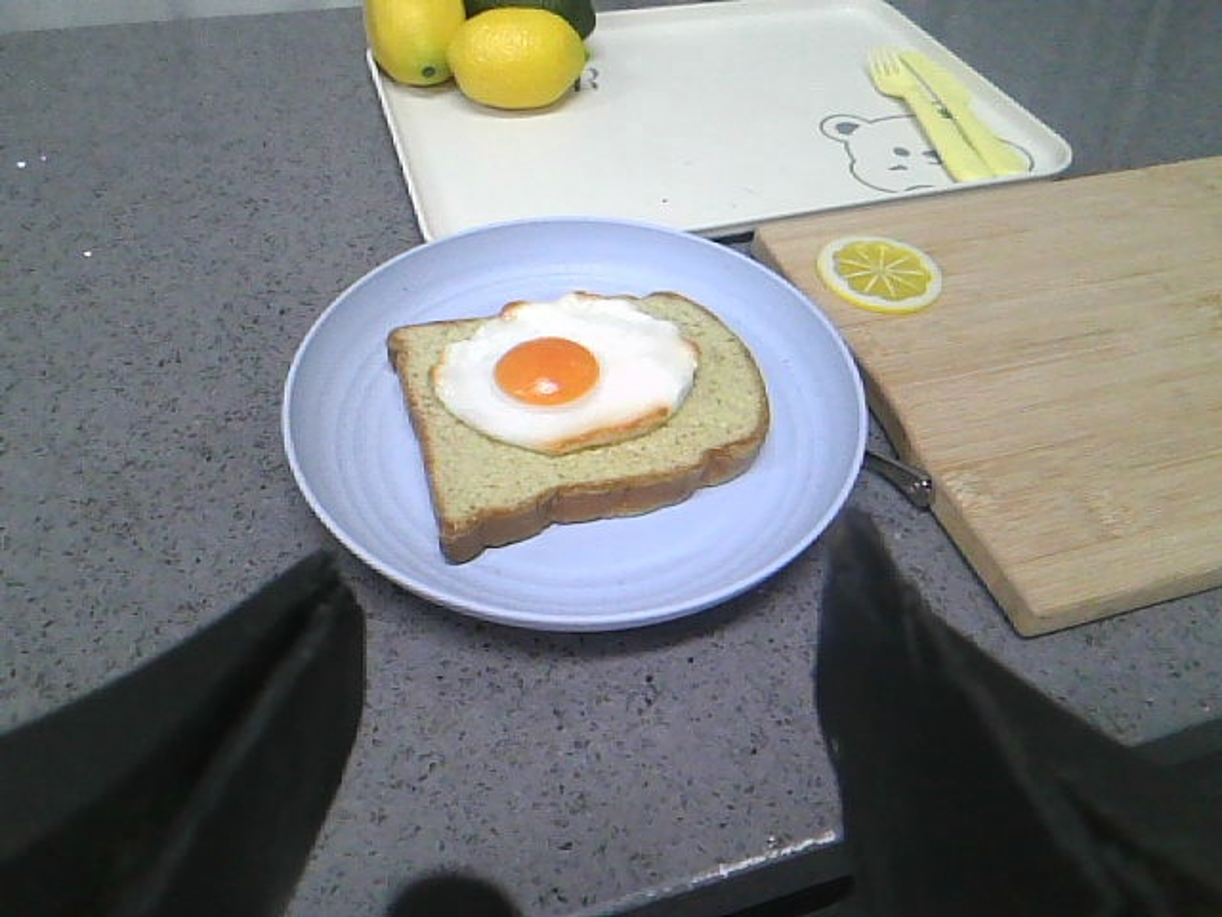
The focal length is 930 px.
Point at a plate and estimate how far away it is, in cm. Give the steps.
Pixel: (608, 574)
Endpoints: (283, 424), (865, 424)
Size in pixels = 865 - 283 = 582 px
Real size ≈ 21.6 cm
Distance = focal length · real size / size in pixels = 930 · 21.6 / 582 = 34.5 cm
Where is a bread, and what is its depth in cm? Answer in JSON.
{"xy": [493, 491], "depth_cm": 33.2}
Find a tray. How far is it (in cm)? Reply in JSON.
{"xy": [715, 119], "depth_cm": 58.4}
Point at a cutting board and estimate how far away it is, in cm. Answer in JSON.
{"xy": [1054, 390], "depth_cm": 40.8}
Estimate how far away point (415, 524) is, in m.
0.342
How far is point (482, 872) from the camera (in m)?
0.262
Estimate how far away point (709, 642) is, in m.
0.319
